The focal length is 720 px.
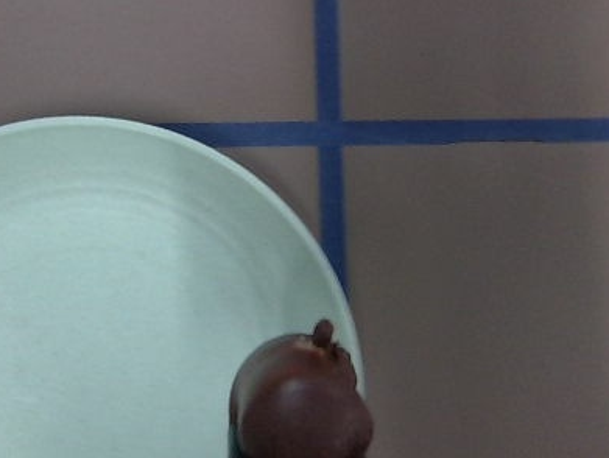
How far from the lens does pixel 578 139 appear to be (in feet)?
0.995

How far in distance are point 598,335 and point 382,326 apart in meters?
0.089

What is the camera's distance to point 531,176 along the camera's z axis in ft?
0.985

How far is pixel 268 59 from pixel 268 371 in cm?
16.2

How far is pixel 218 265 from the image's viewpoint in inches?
10.67

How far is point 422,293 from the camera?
0.953 feet

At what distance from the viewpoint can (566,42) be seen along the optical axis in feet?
0.989

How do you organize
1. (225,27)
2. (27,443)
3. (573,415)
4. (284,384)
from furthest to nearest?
1. (573,415)
2. (225,27)
3. (27,443)
4. (284,384)

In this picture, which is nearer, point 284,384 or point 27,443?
point 284,384

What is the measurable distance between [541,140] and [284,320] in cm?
12.8

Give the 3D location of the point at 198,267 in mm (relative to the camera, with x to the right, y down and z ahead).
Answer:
(-40, 14, 271)

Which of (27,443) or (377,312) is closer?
(27,443)

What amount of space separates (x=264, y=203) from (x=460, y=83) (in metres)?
0.097

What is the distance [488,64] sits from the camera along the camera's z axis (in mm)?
296

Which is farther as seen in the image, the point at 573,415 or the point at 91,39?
the point at 573,415

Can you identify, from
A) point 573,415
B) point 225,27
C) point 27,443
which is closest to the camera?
point 27,443

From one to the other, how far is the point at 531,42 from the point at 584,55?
2.3 cm

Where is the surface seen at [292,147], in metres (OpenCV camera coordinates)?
(-0.005, -0.032, 0.283)

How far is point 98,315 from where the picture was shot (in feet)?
0.870

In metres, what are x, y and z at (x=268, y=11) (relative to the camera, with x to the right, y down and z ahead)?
(-0.014, -0.086, 0.282)

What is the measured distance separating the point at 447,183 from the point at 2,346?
18.3 cm

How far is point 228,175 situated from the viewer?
257mm

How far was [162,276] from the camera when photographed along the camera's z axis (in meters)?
0.269
